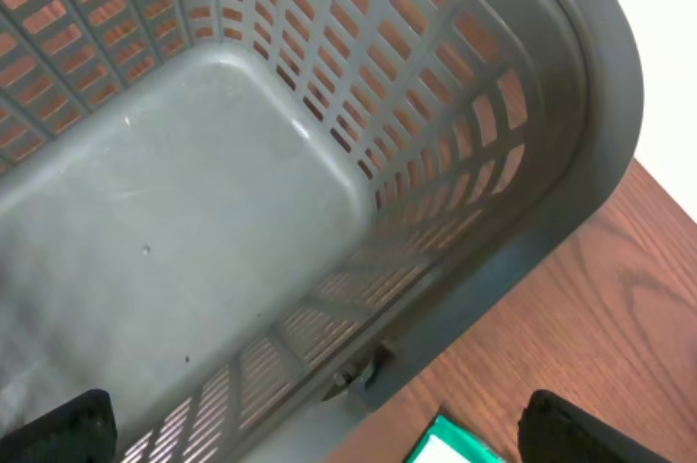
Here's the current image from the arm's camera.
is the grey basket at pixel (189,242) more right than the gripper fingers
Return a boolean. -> False
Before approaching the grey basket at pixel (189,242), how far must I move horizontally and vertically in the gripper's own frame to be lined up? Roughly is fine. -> Left 11 cm; down 10 cm.
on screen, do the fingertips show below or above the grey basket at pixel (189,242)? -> Below.
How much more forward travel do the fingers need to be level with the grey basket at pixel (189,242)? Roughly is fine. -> 30 cm.
